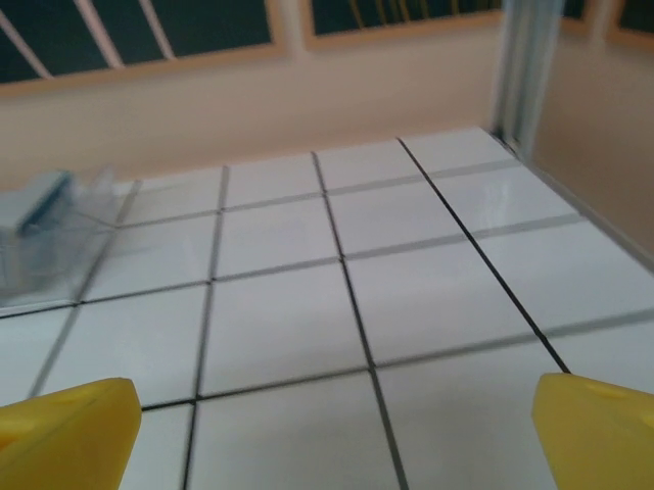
distance camera point <589, 419>
[a] 137 mm
[b] 75 mm
[c] 250 mm
=> b
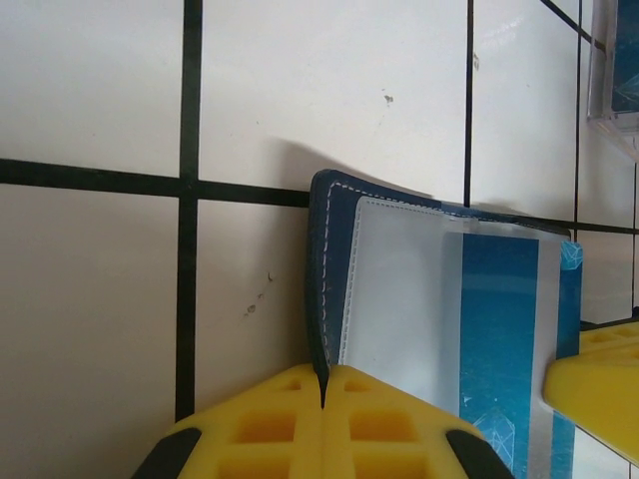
distance camera point <304, 16>
[a] 176 mm
[b] 321 mm
[c] 586 mm
[d] 96 mm
=> d
